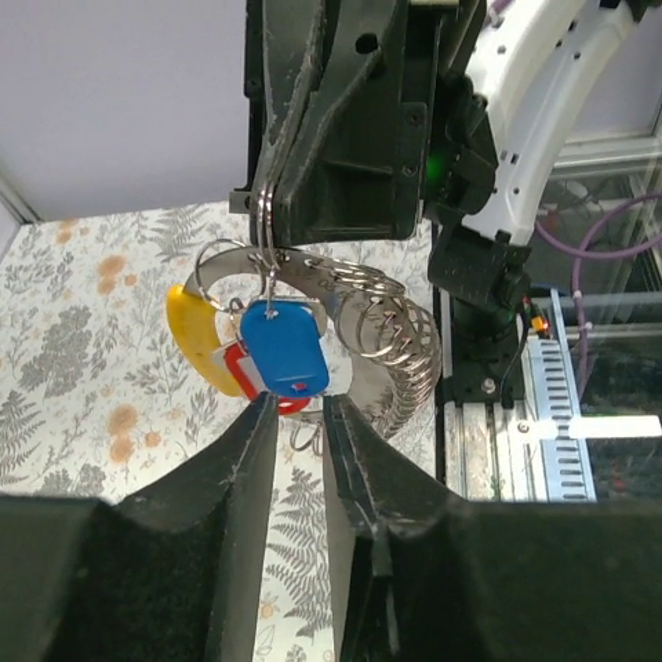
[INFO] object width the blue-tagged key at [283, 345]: 0.8 inches
